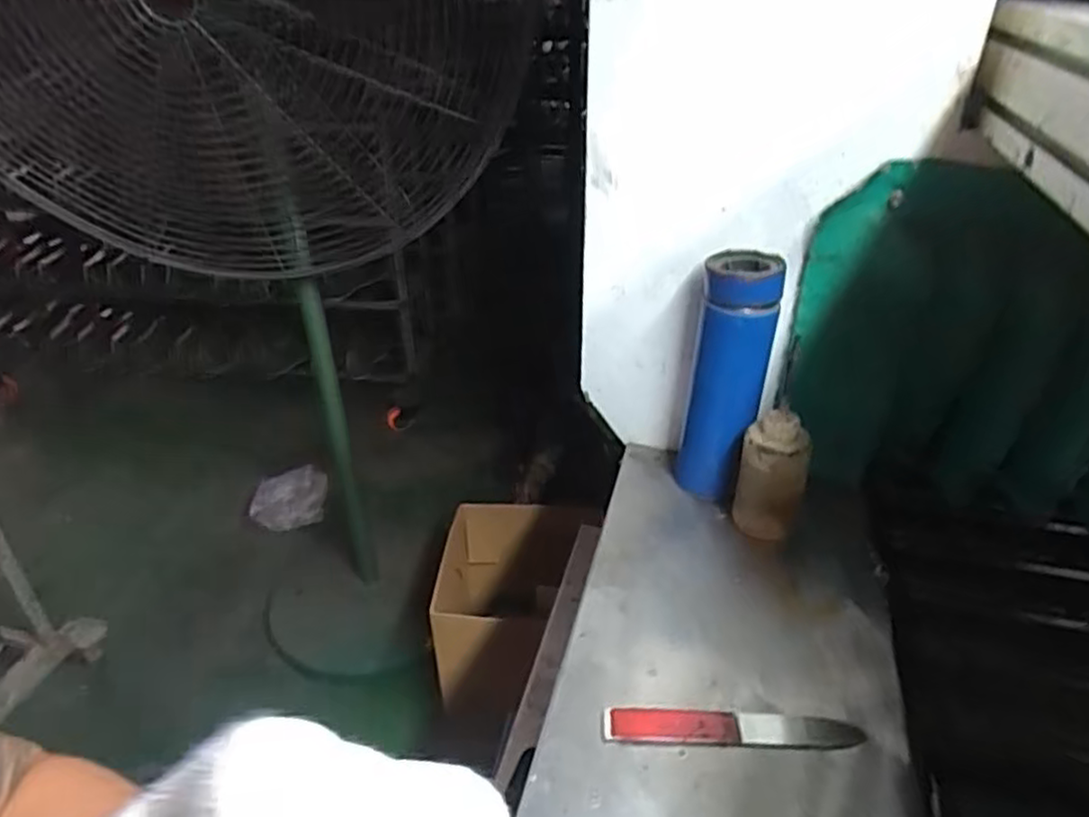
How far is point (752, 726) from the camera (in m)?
0.463
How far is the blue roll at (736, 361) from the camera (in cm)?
62.6
